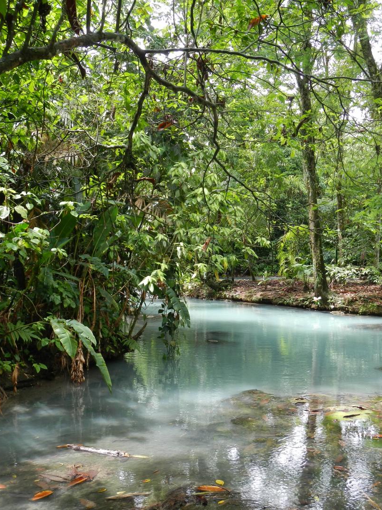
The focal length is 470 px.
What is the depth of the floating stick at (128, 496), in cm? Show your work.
Edge pixels: (106, 497), (150, 492)
True size ≈ 26.7 cm
Apparent size = √((150 − 106)² + (497 − 492)²) = 44 px
Depth = focal length × true size ÷ apparent size = 470 × 26.7 ÷ 44 = 285.2 cm
